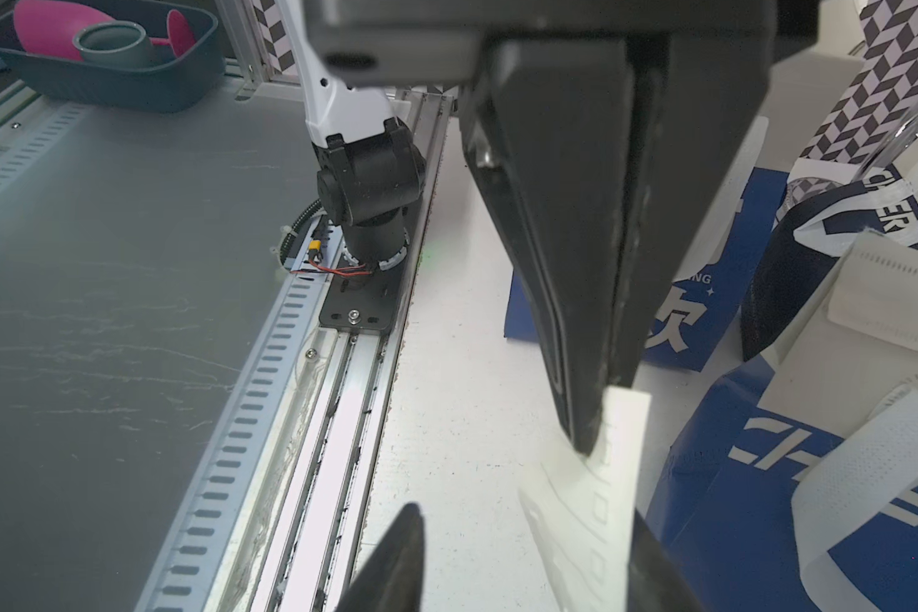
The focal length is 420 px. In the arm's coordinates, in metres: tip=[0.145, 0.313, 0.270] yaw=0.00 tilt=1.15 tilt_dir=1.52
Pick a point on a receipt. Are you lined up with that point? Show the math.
Receipt: at (594, 530)
Where the gripper would land if it went straight down: (445, 595)
Offset right in the picture ≈ 0.017 m
Offset up in the picture ≈ -0.005 m (measured parallel to the ground, though from here the point appears above the landing spot)
Picture right, in the arm's axes = (cos(yaw), sin(yaw)) = (cos(0.00), sin(0.00)) = (1.000, 0.000)
Picture up, in the arm's axes = (-sin(yaw), cos(yaw)) = (0.000, 1.000)
Move = offset right * picture right + offset up * picture up = 0.017 * (1.000, 0.000) + (-0.005) * (0.000, 1.000) = (0.017, -0.005) m
Goal = tip + move = (0.145, 0.313) + (0.017, -0.005) = (0.162, 0.308) m
Length of the move = sqrt(0.017^2 + (-0.005)^2) = 0.018 m
Lined up (within 0.02 m)? 0.018 < 0.02, so yes
